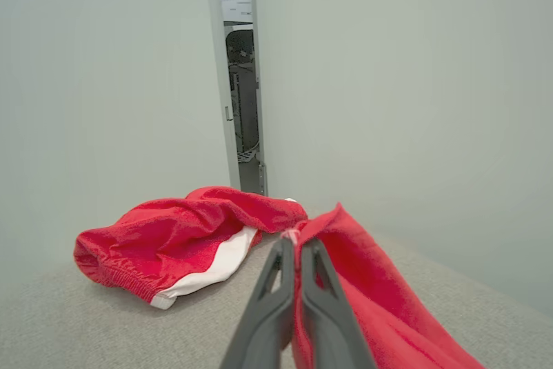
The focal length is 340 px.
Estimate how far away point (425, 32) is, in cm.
60.5
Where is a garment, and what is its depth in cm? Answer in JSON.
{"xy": [170, 250], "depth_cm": 39.0}
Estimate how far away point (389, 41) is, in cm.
66.6
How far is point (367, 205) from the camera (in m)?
0.84
